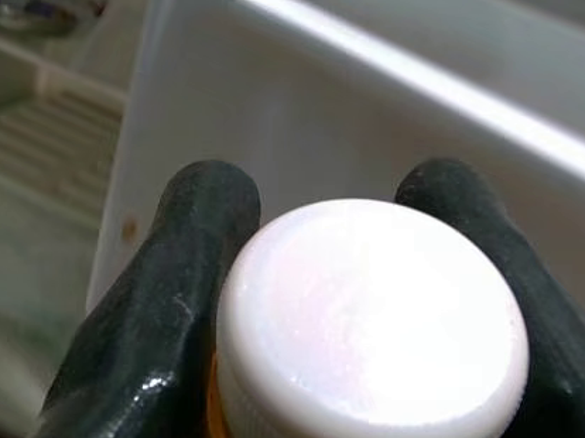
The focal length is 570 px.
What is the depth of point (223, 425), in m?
0.061
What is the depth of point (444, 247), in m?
0.063
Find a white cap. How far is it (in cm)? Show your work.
Pixel: (373, 359)
Endpoints: (218, 358), (527, 358)
Span in pixels = 527 - 218 = 309 px
Actual span ≈ 3.1 cm
Depth = focal length * actual span / span in pixels = 570 * 3.1 / 309 = 5.7 cm
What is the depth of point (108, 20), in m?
0.642
